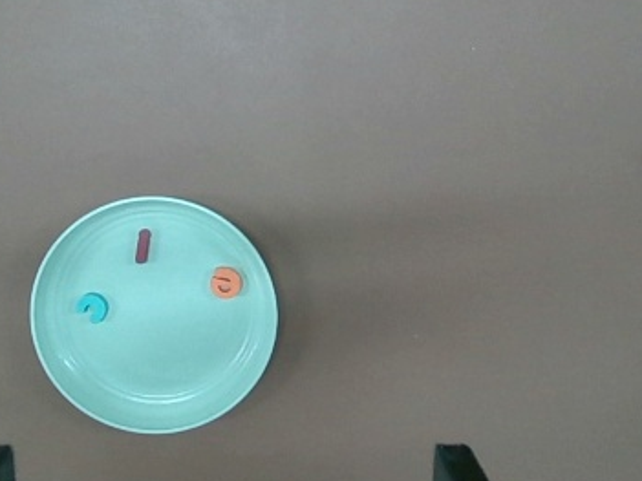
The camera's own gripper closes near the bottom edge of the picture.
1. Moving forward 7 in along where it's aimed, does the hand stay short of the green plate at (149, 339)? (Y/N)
Y
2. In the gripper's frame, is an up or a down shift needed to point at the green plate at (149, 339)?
down
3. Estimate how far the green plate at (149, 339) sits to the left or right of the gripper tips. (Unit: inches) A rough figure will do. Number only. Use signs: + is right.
-4
